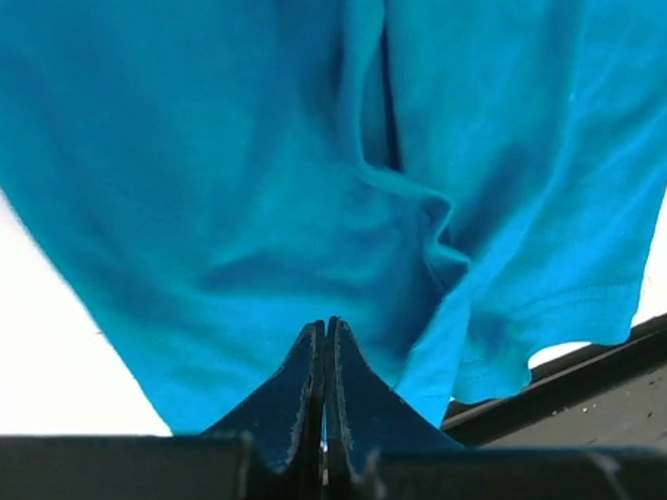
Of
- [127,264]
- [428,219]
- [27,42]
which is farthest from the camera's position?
[428,219]

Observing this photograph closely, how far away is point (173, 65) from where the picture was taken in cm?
13.4

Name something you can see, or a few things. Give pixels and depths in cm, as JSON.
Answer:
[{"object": "black rail", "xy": [648, 366], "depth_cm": 29.0}, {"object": "cloth", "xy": [295, 101], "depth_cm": 14.8}]

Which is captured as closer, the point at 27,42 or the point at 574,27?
the point at 27,42

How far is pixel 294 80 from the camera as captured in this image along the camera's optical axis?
14.5cm

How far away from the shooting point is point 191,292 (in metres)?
0.166

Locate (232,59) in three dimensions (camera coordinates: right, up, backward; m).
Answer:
(-0.024, 0.045, -0.137)

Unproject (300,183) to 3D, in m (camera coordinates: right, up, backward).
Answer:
(-0.009, 0.018, -0.161)

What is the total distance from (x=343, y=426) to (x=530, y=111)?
0.127 meters

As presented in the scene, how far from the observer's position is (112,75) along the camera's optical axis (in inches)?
5.13

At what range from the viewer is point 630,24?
0.172 m

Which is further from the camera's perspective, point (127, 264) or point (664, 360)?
point (664, 360)

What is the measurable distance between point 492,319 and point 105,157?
14.6cm

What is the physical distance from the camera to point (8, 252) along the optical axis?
0.147m

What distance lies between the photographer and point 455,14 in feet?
0.500

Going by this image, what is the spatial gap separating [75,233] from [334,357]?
0.074 m

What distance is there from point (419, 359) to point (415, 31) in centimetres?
9.7

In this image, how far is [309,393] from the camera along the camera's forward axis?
9.8 cm
